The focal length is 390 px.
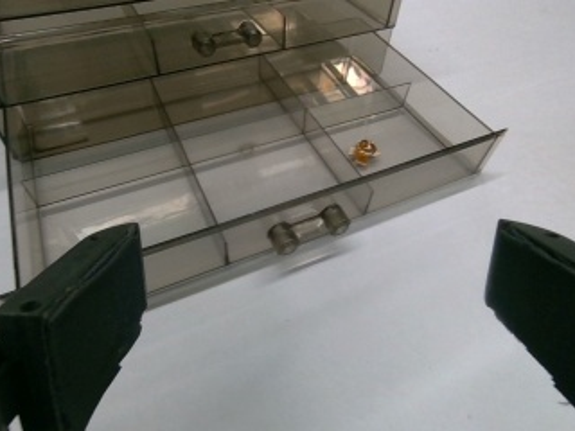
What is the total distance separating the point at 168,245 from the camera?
5.49 inches

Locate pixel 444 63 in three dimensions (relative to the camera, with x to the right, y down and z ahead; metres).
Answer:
(0.117, -0.114, 0.295)

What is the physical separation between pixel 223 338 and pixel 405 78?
0.189m

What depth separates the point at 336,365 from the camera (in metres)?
0.147

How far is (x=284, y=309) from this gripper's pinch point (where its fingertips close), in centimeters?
5.6

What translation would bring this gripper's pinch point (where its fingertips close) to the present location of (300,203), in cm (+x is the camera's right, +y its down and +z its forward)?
(0.0, -1.2, 4.6)

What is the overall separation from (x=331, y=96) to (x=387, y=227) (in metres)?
0.108

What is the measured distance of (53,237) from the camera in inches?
6.82

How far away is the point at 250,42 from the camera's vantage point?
0.648 ft

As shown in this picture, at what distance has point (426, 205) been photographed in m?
0.201

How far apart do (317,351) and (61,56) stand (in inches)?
6.65

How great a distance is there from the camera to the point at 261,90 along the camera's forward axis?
0.237m

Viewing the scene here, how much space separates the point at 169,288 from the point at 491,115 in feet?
0.737

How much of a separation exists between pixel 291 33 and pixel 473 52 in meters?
0.171

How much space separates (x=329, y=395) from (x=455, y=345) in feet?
0.179

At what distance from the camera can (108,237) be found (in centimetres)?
7.7

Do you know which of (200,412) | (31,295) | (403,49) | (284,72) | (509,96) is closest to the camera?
(31,295)

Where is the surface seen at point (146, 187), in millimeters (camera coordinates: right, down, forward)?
(-72, -14, 197)

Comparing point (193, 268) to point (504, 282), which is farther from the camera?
point (193, 268)

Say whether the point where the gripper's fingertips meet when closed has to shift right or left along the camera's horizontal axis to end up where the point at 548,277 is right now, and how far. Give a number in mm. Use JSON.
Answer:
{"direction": "right", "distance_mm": 43}

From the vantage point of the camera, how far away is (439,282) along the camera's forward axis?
0.565 ft

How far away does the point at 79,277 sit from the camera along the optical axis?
6.3cm

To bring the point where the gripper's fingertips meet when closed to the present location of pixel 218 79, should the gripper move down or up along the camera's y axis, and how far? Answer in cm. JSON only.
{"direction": "up", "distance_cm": 8.3}

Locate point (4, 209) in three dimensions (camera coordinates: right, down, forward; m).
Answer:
(-0.137, -0.003, 0.182)

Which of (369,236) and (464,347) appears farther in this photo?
(369,236)

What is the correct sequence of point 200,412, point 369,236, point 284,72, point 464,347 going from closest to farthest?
point 200,412 < point 464,347 < point 369,236 < point 284,72

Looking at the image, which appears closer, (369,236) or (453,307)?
(453,307)
